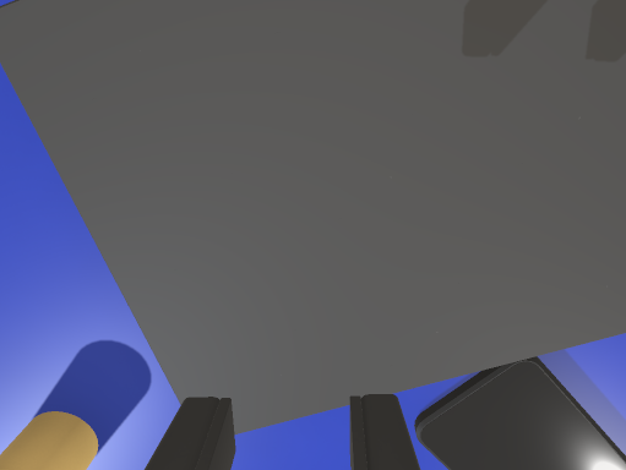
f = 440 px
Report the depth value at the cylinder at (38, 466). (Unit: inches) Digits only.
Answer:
8.0
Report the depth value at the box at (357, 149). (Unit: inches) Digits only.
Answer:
5.9
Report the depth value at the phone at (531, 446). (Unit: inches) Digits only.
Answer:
8.2
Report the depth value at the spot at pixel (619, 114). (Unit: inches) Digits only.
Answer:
5.4
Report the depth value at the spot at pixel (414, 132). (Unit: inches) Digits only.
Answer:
5.7
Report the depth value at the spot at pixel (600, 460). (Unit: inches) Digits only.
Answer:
8.2
